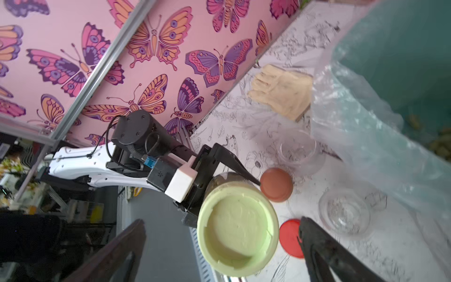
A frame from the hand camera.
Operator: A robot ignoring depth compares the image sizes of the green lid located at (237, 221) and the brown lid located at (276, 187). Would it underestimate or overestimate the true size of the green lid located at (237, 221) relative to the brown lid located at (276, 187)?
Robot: overestimate
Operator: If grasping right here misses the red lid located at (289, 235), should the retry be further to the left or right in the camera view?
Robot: right
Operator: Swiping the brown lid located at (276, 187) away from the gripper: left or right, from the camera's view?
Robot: right
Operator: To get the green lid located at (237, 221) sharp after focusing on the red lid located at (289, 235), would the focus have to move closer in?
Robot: yes
